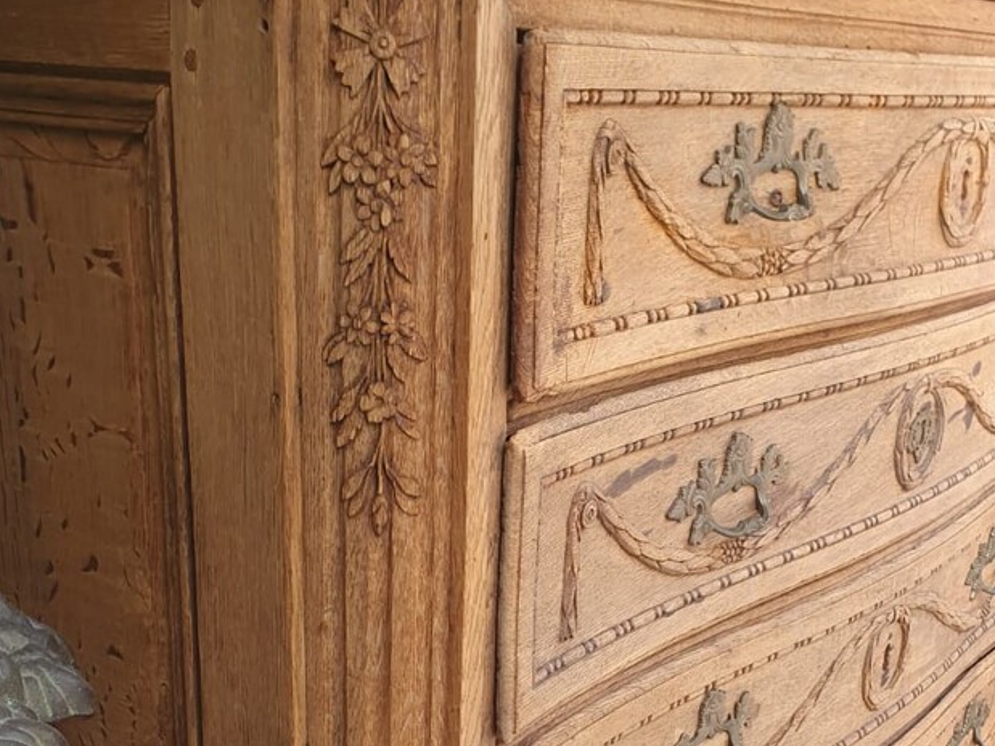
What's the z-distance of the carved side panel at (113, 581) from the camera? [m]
about 1.40 m
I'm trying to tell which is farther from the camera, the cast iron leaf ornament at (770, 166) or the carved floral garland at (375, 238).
the cast iron leaf ornament
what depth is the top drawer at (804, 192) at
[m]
about 1.47 m
